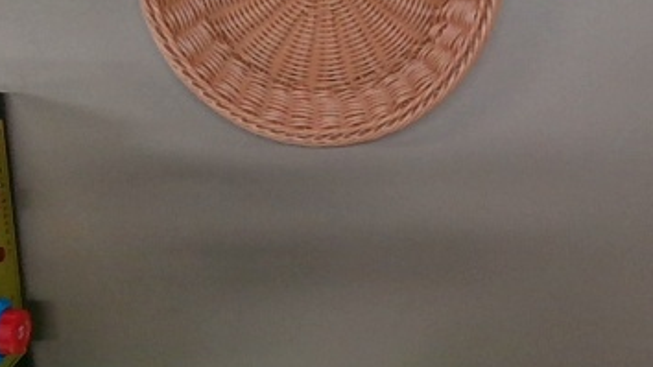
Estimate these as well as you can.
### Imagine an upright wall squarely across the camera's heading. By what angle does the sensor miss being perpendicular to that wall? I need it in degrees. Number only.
18

